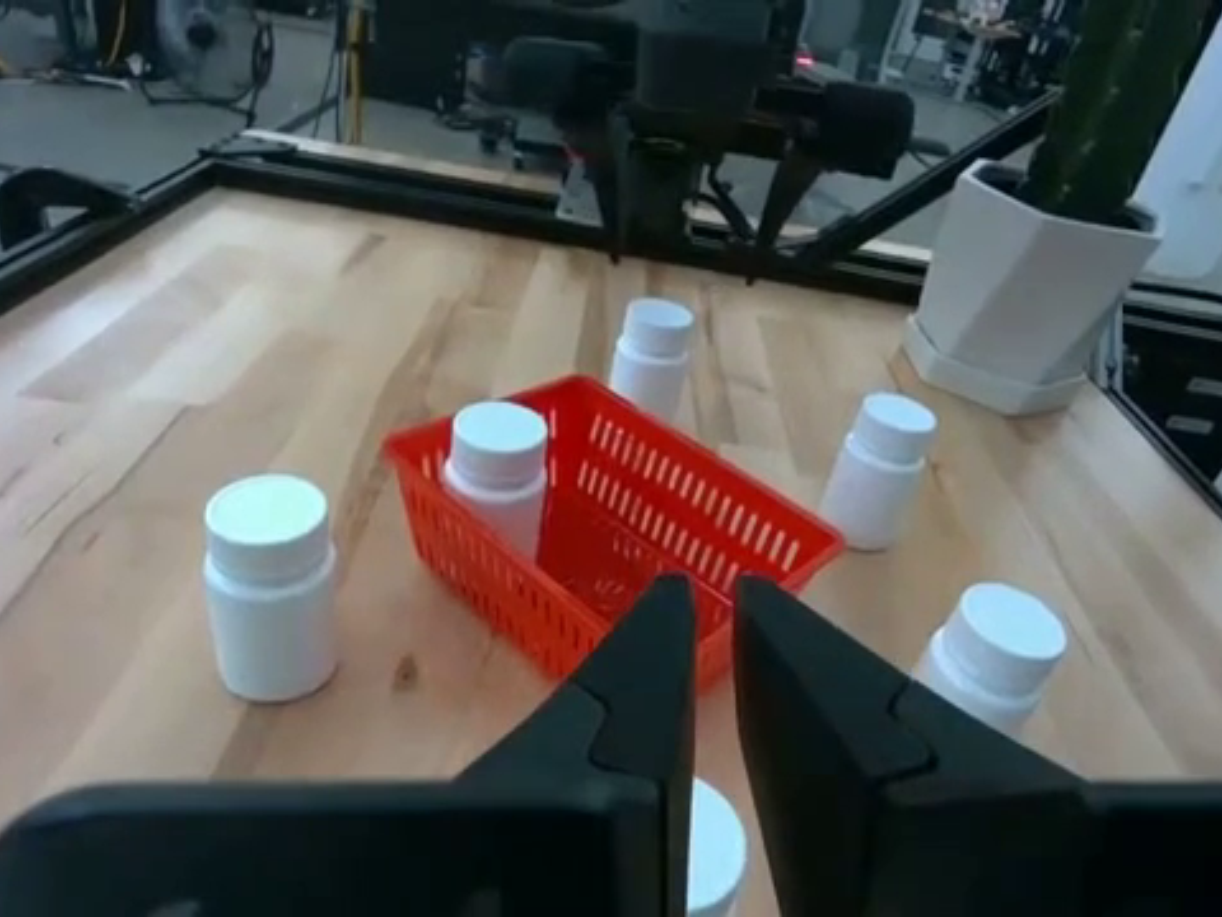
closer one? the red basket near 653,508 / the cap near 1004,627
cap
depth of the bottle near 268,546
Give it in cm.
24.3
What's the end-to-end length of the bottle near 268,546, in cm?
7.7
